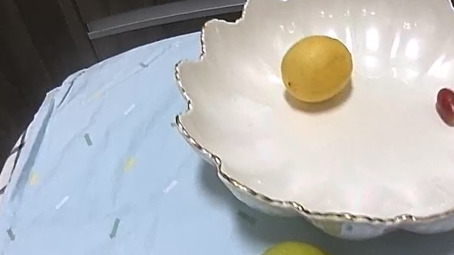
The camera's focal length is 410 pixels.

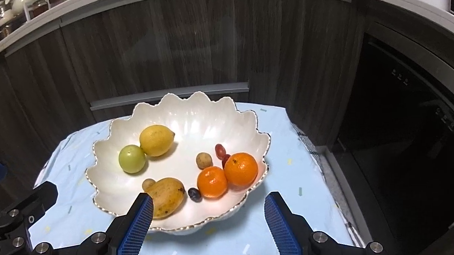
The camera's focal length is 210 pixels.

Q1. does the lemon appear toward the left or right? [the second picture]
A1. left

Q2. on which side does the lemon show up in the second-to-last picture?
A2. right

